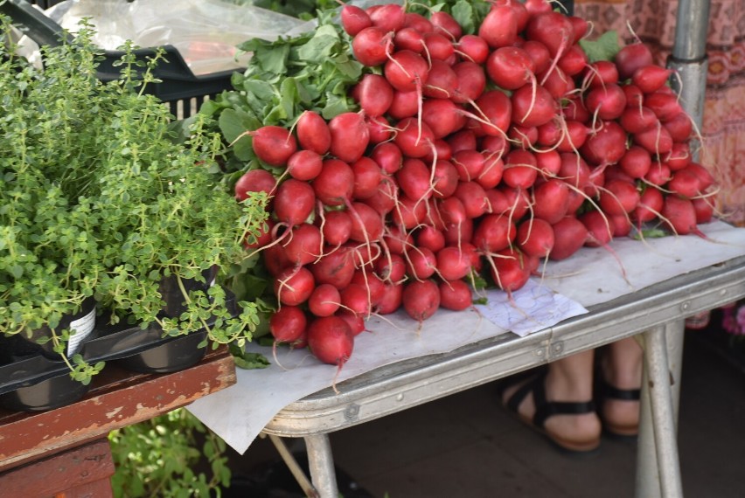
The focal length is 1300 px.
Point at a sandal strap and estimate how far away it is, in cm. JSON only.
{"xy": [554, 405], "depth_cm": 190.4}
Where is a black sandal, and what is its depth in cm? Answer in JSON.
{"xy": [550, 411], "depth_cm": 190.8}
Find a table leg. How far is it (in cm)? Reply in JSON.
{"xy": [659, 414], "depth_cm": 146.0}
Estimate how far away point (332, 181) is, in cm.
134.6
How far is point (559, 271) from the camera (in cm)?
149.0
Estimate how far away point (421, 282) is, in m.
1.411
